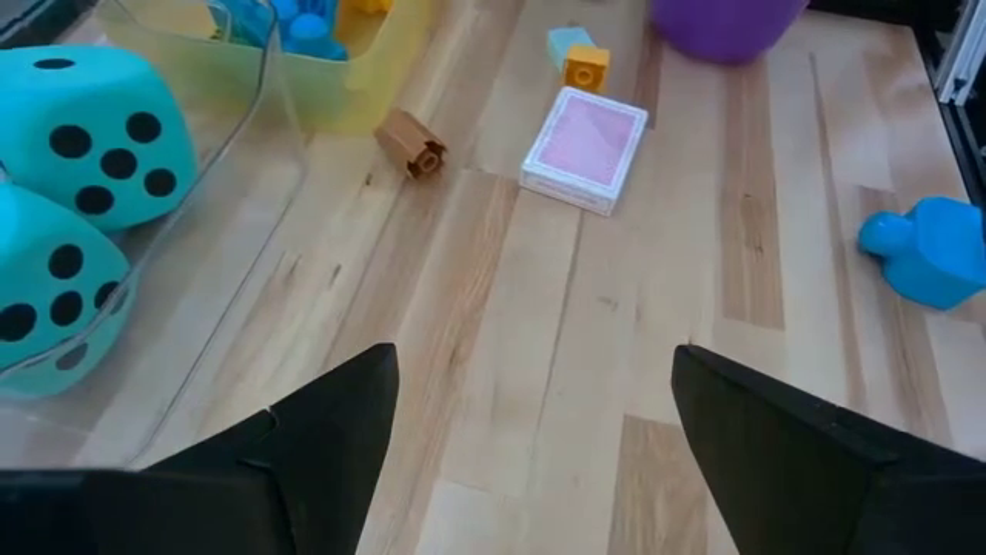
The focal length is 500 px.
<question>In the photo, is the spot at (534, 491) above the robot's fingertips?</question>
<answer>No.</answer>
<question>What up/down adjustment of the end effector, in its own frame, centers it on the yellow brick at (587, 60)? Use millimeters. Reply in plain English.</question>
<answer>In the gripper frame, the vertical correction needed to align with the yellow brick at (587, 60) is 84mm up.</answer>
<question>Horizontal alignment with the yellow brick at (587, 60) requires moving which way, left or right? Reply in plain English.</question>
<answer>The lateral correction needed for the yellow brick at (587, 60) is to the right.</answer>
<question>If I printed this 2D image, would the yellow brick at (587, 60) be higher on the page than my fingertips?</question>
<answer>Yes.</answer>
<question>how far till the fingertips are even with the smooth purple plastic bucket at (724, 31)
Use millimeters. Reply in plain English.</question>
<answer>The fingertips would come level with the smooth purple plastic bucket at (724, 31) after a forward move of 340mm.</answer>
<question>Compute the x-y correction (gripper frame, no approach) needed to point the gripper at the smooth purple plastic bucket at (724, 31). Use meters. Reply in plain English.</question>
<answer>The sideways and vertical offset from the gripper's axis to the smooth purple plastic bucket at (724, 31) is 0.169m to the right and 0.108m up.</answer>
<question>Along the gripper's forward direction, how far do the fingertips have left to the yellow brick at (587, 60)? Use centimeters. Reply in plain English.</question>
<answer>Depth-wise, along the approach, the yellow brick at (587, 60) lies in front of the fingers by 31.0cm.</answer>
